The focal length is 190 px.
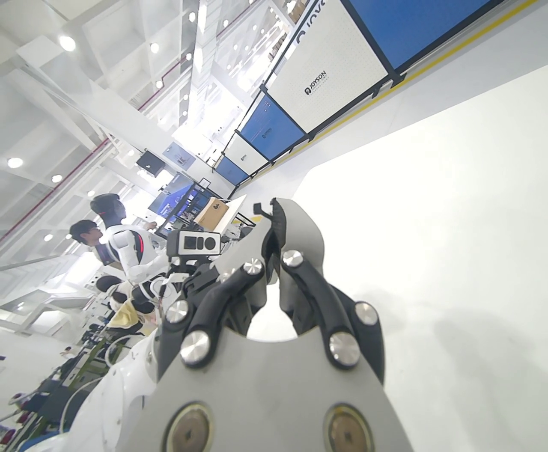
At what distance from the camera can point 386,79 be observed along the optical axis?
2.004 m

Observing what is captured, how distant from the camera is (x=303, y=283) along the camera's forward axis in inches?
3.08

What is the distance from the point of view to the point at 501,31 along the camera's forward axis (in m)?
1.316

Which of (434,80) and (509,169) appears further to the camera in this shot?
(434,80)

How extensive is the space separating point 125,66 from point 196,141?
1.879m

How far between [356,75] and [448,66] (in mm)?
828

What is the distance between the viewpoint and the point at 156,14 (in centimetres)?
333.8

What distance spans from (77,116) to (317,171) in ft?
15.899

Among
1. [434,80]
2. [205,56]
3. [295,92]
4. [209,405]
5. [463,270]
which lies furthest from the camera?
[205,56]

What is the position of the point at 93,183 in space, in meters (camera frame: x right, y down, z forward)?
(-4.382, -0.633, 4.277)

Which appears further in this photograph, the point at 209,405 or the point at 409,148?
the point at 409,148

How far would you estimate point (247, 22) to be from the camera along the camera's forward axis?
14.756 ft

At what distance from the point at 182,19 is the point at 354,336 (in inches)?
226.66

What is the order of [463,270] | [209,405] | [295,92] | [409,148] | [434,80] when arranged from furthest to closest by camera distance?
[295,92], [434,80], [409,148], [463,270], [209,405]

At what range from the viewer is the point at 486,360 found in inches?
6.28

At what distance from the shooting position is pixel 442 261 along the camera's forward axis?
0.742 feet

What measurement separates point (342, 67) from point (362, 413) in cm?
265.6

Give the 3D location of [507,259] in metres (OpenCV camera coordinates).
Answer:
(0.213, 0.046, 0.185)

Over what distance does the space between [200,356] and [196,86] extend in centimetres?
624.4

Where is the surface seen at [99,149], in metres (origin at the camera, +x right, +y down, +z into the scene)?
(-3.855, -1.278, 3.899)

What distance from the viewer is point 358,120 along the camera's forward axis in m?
2.230

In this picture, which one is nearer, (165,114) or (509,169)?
(509,169)

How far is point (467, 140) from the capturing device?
0.948 feet
